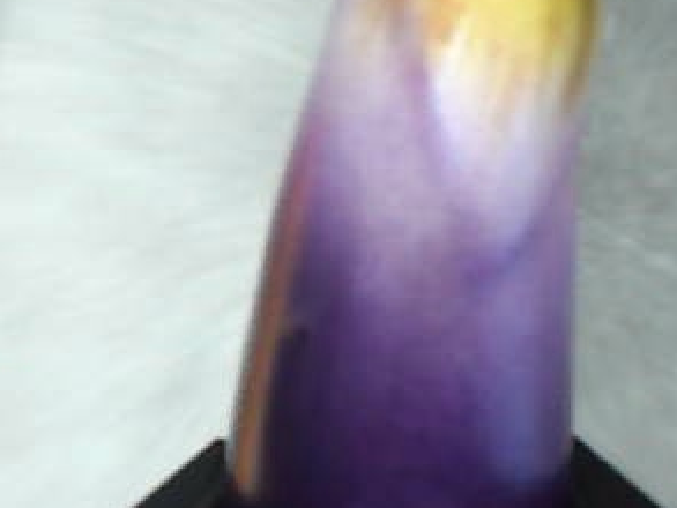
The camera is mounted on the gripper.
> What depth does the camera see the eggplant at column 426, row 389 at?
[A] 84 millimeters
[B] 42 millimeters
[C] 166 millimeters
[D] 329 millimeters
A
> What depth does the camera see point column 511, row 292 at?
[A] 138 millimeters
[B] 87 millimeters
B
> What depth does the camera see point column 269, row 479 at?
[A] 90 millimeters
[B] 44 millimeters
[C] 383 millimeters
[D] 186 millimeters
A
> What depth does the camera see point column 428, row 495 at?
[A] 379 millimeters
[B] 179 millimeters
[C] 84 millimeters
C
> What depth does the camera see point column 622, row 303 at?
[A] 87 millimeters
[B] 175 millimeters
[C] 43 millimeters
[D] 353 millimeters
B
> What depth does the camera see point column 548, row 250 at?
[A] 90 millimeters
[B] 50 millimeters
A
